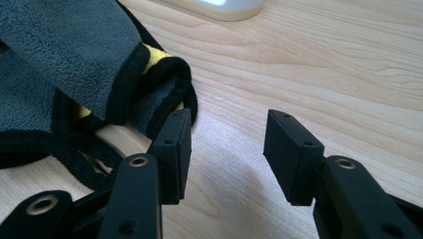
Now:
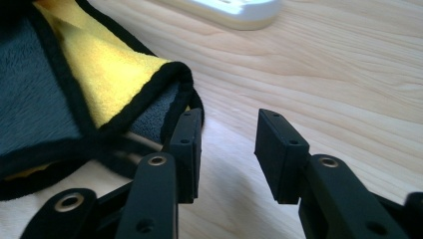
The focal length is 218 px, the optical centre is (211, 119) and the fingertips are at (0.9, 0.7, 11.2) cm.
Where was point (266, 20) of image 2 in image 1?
[252, 10]
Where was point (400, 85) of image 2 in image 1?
[382, 70]
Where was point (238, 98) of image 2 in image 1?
[222, 87]
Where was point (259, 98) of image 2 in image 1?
[243, 86]
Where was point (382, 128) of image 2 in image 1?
[364, 113]
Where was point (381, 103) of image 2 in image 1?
[363, 88]
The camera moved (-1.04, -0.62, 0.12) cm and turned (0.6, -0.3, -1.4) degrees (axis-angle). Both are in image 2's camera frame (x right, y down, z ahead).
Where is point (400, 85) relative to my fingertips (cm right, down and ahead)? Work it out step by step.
Match in image 1: (382, 70)
Lens distortion: small
With the camera's turn undone = (382, 70) rotated by (-0.6, 0.3, 1.4) degrees = (385, 76)
Parallax in x = 385 - 400 = -15 px
Pixels from centre = 385 - 211 = 174 px
Depth = (focal length * move right - pixels from centre * move ahead) / parallax = (218 * (-1.04) - 174 * 0.12) / (-15) = (-226.72 - 20.88) / (-15) = -247.6 / (-15) = 16.5 cm
Right of the camera ~ 14.5 cm
Down from the camera ~ -2.6 cm
Offset = (right, down, depth) - fingertips = (14.5, -2.6, 16.5) - (0.9, 0.7, 11.2) = (13.6, -3.3, 5.3) cm
If I closed now, would that point be between the fingertips? no
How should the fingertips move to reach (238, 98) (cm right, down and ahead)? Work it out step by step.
Match in image 1: (222, 87)
Lens distortion: small
With the camera's turn undone = (222, 87) rotated by (-0.6, 0.3, 1.4) degrees = (224, 90)
Parallax in x = 224 - 238 = -14 px
Pixels from centre = 224 - 211 = 13 px
Depth = (focal length * move right - pixels from centre * move ahead) / parallax = (218 * (-1.04) - 13 * 0.12) / (-14) = (-226.72 - 1.56) / (-14) = -228.28 / (-14) = 16.3 cm
Right of the camera = (x - centre x) * depth / focal length = (238 - 211) * 16.3 / 218 = 2.0 cm
Down from the camera = (y - centre y) * depth / focal length = (98 - 119) * 16.3 / 218 = -1.6 cm
Offset = (right, down, depth) - fingertips = (2.0, -1.6, 16.3) - (0.9, 0.7, 11.2) = (1.1, -2.3, 5.1) cm
If I closed now, would that point be between the fingertips? no
